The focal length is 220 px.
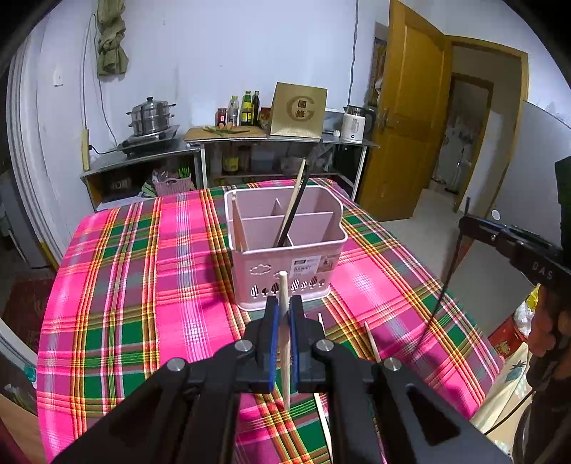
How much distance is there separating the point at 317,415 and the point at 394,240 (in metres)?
0.399

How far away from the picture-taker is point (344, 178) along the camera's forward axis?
156.4cm

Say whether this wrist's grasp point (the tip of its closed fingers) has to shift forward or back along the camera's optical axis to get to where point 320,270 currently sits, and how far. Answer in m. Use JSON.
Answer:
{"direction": "forward", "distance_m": 0.161}

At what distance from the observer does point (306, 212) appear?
334 millimetres

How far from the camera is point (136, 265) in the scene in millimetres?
338

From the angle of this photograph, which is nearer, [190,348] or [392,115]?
[190,348]

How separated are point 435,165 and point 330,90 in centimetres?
243.1

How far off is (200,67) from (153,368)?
1.590m

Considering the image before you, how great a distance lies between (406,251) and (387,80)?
1334 mm

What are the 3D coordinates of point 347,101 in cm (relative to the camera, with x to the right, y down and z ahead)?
(52.4, -115.6, 142.9)

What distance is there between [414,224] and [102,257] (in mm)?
2348

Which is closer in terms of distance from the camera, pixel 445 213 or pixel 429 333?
pixel 429 333

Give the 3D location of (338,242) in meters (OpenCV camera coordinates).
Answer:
(0.068, -0.003, 0.262)

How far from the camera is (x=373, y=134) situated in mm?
1271

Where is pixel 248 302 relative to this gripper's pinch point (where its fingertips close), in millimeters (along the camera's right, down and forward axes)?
(-47, 45, 167)

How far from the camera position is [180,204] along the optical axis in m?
0.510

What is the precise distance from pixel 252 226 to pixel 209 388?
0.741ft

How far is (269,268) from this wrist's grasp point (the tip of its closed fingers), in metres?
0.132

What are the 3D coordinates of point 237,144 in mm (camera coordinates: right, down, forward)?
(-299, -684, 1353)

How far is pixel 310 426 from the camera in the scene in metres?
0.181

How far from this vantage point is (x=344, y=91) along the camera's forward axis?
1370 millimetres

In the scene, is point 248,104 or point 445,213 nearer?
point 248,104

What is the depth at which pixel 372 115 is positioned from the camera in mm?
1118

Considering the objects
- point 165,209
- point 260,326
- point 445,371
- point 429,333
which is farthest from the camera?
point 165,209

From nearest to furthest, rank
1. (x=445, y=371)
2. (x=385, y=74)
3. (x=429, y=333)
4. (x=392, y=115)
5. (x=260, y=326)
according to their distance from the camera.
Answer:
(x=260, y=326) → (x=445, y=371) → (x=429, y=333) → (x=385, y=74) → (x=392, y=115)

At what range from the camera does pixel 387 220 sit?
6.193 feet

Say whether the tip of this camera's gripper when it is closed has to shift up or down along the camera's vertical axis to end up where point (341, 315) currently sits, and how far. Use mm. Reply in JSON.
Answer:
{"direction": "down", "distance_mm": 68}
